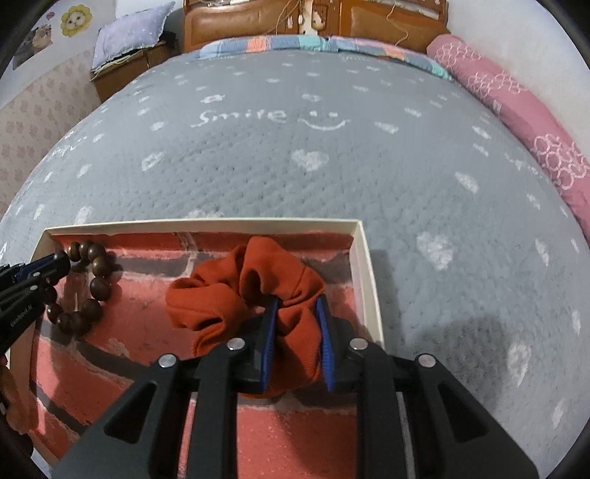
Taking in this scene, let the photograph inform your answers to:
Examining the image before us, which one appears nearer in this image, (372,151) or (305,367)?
(305,367)

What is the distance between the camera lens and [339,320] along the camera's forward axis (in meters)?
0.095

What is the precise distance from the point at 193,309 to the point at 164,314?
2.29 inches

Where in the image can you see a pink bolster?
[516, 110]

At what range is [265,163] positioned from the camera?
0.741ft

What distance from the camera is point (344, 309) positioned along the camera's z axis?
137mm

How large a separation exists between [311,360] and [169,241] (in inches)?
5.12

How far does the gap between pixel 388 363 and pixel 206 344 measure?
0.255ft

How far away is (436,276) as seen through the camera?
15.3 centimetres

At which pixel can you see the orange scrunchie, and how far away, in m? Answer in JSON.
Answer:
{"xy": [243, 287], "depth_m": 0.109}

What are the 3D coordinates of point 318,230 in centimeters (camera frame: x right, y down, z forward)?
(1.4, -0.7, 14.2)

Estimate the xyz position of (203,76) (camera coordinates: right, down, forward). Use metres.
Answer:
(-0.276, -0.495, 0.506)

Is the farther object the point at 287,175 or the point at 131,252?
the point at 287,175

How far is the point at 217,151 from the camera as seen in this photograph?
241mm

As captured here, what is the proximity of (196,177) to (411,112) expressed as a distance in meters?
0.394

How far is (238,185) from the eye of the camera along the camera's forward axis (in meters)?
0.204

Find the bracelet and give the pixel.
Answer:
(95,282)

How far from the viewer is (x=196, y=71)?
0.579m

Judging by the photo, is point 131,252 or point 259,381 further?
point 131,252

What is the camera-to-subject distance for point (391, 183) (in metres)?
0.213
